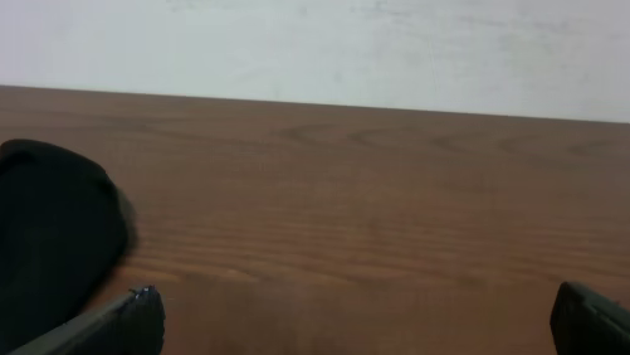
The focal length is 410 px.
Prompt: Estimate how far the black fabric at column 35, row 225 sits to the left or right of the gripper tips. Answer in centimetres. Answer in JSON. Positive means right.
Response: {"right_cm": -22.0}

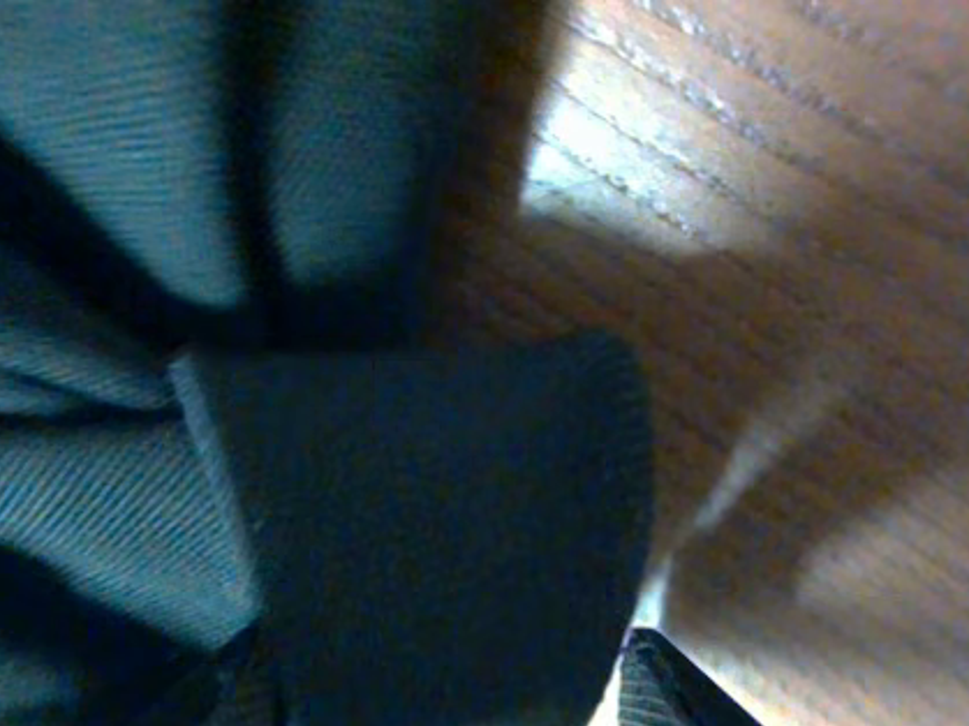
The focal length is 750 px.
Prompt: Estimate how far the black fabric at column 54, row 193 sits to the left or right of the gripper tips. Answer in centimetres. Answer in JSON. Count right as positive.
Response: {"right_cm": -5.0}

